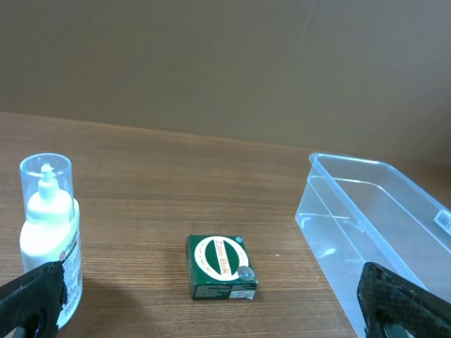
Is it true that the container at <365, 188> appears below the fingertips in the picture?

No.

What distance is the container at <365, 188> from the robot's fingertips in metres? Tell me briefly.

I estimate 0.396 m.

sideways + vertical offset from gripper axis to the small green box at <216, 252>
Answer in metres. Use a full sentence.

It's 0.002 m to the right and 0.140 m down in the gripper's frame.

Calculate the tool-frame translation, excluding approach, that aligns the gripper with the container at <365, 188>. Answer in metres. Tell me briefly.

It's 0.212 m to the right and 0.140 m down.

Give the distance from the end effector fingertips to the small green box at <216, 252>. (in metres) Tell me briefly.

0.221 m from the fingertips.

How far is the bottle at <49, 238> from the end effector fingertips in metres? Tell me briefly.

Approximately 0.145 m.

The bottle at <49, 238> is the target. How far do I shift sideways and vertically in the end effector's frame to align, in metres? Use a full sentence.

Move the gripper 0.106 m to the left and 0.053 m down.

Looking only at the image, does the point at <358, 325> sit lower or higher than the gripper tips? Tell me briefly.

In the image, the point at <358, 325> appears lower than the gripper tips.

